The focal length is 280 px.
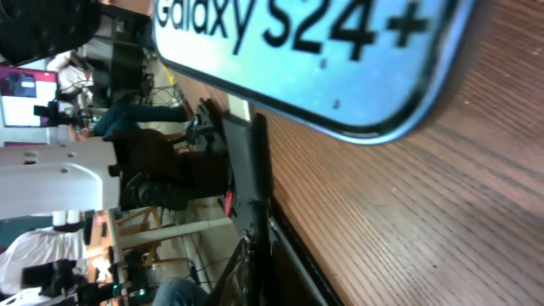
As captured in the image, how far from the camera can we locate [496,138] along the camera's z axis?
0.570 ft

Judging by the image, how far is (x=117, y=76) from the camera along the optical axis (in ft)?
11.60

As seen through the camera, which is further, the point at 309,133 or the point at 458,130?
the point at 309,133

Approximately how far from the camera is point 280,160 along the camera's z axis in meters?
0.34

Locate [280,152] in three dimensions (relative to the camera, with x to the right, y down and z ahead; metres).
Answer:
(0.014, 0.001, 0.338)

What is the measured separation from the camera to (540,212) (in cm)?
15.9

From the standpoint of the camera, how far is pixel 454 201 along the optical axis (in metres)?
0.19

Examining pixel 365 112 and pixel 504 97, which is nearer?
pixel 365 112

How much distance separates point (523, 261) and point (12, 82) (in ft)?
13.62

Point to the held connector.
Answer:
(254,184)

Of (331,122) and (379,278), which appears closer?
(331,122)

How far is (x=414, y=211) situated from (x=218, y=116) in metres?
0.32

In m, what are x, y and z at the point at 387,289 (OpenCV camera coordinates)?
(0.100, 0.117, 0.233)

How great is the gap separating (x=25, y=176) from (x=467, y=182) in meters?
0.34

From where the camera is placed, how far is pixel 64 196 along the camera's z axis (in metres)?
0.25

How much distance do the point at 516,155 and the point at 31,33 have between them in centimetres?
29.7

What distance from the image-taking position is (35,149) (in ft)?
0.82

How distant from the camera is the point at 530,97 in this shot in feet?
0.53
